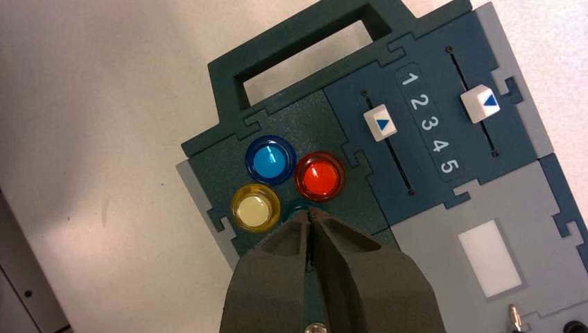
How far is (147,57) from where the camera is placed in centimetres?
28.0

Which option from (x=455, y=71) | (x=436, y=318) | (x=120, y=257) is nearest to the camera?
(x=436, y=318)

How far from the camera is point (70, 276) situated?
31.7 cm

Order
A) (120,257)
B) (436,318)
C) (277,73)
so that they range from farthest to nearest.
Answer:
(120,257), (277,73), (436,318)

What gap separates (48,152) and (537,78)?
1.546ft

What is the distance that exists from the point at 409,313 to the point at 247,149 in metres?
0.14

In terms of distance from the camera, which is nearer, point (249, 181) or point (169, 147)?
point (249, 181)

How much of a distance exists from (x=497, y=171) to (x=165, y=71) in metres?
0.28

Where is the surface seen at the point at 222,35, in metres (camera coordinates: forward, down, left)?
(0.271, -0.122, 0.064)

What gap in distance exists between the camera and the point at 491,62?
17.7cm

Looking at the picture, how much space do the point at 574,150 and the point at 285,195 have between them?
267mm

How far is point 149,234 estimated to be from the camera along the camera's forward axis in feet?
0.99

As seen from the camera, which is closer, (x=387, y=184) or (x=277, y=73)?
(x=387, y=184)

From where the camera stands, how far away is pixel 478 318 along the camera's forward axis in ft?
0.65

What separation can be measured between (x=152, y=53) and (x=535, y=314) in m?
0.37

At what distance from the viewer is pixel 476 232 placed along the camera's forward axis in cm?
19.1

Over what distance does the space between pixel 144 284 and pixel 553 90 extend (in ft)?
1.43

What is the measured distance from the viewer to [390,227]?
0.640 feet

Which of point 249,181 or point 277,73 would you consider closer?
point 249,181

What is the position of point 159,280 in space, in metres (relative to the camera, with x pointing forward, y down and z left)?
(0.309, 0.119, 0.139)

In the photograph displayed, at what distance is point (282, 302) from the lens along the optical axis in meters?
0.07

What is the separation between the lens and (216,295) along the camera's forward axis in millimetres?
305

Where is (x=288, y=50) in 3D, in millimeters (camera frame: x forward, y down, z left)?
(192, -76, 2)
